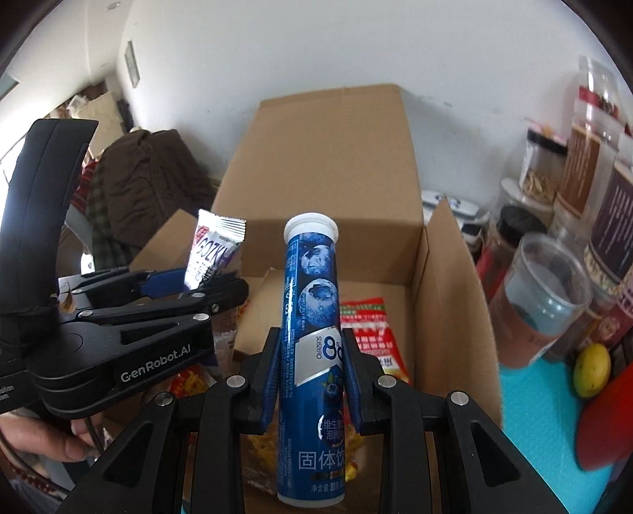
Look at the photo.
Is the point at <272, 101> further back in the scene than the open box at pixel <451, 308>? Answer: Yes.
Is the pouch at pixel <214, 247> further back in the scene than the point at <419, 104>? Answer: No.
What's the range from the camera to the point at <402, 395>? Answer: ~6.8 centimetres.
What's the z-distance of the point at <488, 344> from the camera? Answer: ~8.5 centimetres.
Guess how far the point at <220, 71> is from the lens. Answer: ~49.5 centimetres.
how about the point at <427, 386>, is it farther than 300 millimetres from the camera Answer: No.
